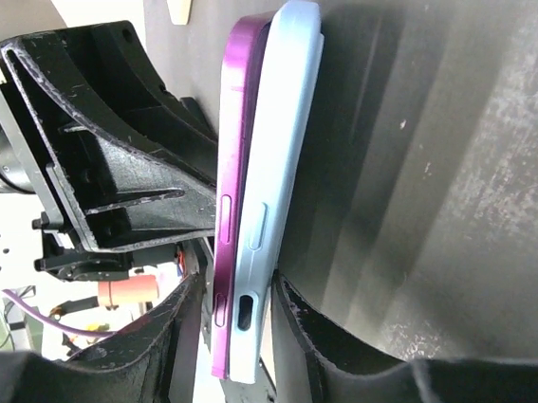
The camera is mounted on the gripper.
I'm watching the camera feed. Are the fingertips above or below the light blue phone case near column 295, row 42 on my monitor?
below
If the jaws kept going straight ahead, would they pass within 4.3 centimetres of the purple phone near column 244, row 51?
no
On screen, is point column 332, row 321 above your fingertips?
no
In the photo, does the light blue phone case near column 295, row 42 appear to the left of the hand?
no
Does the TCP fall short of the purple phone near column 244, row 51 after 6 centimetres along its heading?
no
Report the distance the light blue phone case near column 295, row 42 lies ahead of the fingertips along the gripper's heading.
2.4 centimetres
